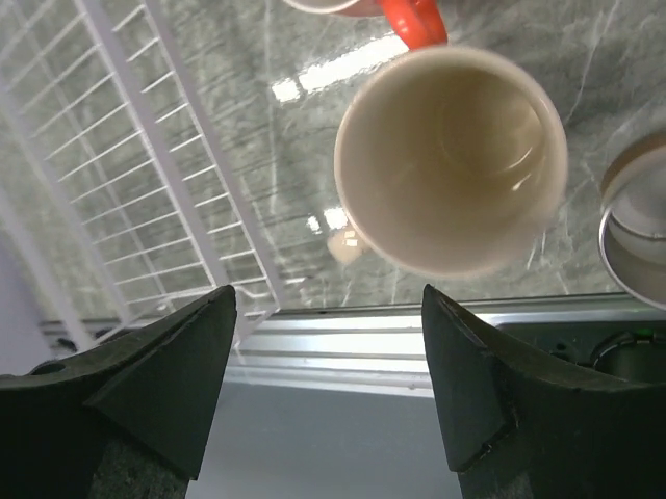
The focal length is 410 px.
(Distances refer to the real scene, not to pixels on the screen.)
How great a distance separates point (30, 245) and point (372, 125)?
42.4 centimetres

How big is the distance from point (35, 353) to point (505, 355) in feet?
2.95

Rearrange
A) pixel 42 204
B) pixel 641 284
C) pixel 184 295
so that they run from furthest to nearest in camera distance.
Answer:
pixel 42 204 > pixel 184 295 > pixel 641 284

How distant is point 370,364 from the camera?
1.339 ft

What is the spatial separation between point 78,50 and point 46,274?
0.793 feet

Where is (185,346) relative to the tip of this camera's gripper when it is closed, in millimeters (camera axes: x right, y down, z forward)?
(-34, 7, -45)

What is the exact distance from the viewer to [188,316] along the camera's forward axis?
0.11 meters

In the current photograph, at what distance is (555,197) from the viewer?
15.3cm

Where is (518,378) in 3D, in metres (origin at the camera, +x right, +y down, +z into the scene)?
(0.030, 0.023, 0.070)

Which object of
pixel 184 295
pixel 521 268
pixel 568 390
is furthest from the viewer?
pixel 184 295

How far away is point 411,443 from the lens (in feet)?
1.39

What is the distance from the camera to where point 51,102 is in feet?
1.58

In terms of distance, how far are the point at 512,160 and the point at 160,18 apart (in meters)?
0.28

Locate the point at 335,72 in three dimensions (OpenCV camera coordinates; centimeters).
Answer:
(-0.4, -13.3, 31.0)

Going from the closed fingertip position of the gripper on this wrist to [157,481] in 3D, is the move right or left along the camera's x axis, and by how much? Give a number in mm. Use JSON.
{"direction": "left", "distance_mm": 35}

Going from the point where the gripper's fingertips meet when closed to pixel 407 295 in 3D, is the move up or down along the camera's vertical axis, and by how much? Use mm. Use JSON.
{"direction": "down", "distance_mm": 24}

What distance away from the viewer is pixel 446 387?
0.11 m

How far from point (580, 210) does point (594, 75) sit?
0.08 meters

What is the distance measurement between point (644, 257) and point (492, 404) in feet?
0.71

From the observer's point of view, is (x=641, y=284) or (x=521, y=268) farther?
(x=521, y=268)

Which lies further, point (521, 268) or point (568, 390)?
point (521, 268)

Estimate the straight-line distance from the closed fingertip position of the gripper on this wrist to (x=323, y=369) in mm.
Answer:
314

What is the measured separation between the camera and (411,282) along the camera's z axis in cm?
35.1

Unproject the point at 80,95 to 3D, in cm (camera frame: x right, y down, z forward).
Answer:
(-29.3, -17.1, 45.4)

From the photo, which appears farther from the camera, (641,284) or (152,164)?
(152,164)

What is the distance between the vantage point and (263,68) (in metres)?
0.34

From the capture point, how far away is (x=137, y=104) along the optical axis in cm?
27.5
